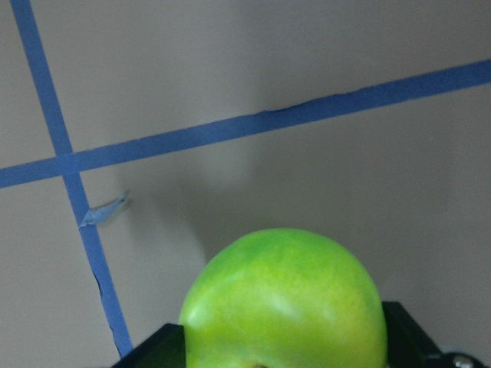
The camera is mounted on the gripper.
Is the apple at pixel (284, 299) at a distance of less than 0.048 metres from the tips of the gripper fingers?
Yes.
